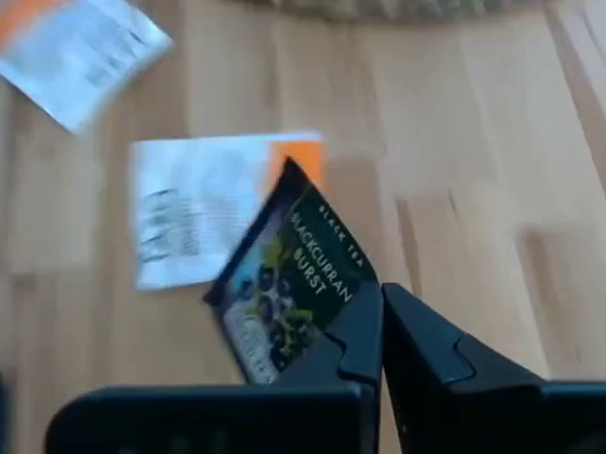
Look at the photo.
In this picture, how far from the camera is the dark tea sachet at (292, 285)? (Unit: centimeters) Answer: 13.0 centimeters
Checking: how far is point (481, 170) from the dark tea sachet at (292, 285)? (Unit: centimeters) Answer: 10.1 centimeters
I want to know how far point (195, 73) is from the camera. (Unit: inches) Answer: 8.0 inches
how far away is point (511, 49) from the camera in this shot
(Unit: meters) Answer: 0.187 meters
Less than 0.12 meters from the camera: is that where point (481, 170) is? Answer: no
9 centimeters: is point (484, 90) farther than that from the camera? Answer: yes
